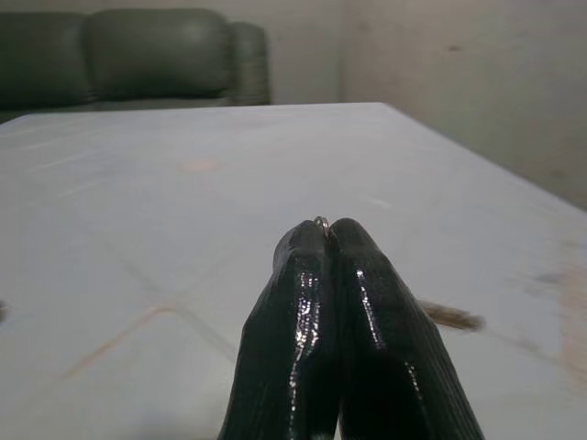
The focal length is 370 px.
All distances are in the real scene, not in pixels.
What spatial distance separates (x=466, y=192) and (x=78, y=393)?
1.271 feet

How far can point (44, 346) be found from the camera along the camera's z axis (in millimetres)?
211

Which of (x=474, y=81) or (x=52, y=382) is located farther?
(x=474, y=81)

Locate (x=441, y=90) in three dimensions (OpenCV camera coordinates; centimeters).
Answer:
(37.8, -31.7, 95.3)

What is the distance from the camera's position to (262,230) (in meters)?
0.335

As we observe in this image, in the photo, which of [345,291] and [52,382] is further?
[52,382]

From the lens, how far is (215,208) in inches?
14.80

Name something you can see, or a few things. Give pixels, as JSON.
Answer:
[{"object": "tiny metal ring", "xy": [321, 222]}]

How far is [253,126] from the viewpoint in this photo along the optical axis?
2.677ft

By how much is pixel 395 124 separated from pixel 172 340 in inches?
26.90

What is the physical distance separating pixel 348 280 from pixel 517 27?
3.107ft

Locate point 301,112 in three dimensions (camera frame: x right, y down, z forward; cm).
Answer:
(1.8, -23.7, 86.7)

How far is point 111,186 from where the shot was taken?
42.7 centimetres

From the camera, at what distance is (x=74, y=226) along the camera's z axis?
342 mm

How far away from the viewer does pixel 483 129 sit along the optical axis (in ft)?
2.744

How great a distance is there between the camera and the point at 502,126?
0.811 meters

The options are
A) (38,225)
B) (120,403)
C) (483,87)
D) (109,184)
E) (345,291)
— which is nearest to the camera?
(345,291)

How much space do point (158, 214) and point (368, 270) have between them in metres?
0.329
